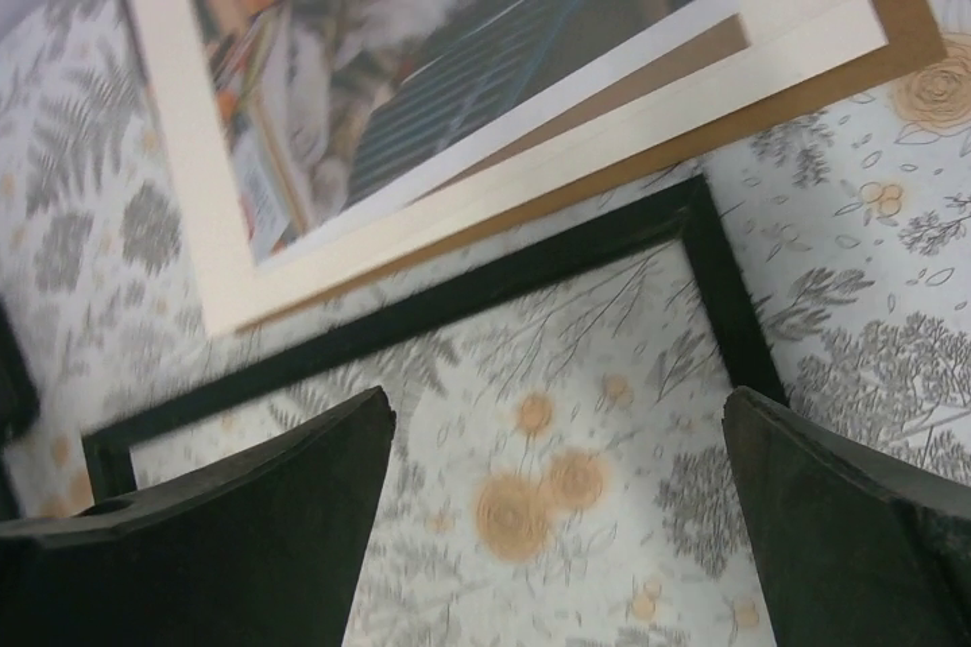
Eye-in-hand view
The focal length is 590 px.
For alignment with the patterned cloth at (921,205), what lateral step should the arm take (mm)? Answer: right by 152 millimeters
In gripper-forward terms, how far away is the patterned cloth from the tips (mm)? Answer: 113 millimeters
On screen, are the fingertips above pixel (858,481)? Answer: yes
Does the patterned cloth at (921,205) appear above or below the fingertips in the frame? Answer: above
